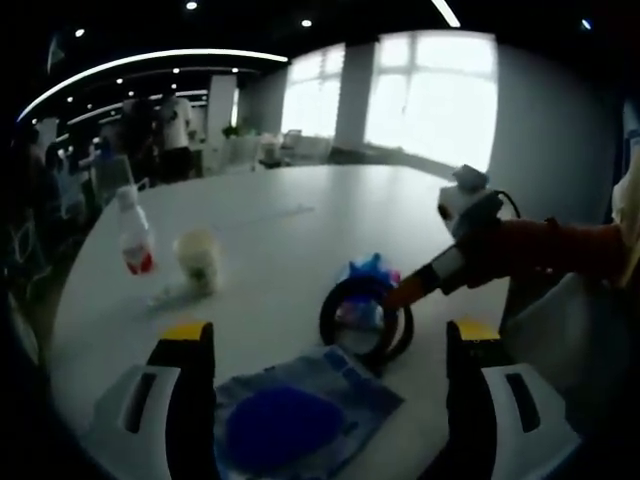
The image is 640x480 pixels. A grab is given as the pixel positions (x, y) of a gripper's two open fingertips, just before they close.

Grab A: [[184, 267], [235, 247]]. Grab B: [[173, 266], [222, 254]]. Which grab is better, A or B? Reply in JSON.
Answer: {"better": "B", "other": "finger_hits_object"}

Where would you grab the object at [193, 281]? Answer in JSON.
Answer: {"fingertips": [[172, 266], [223, 253]]}

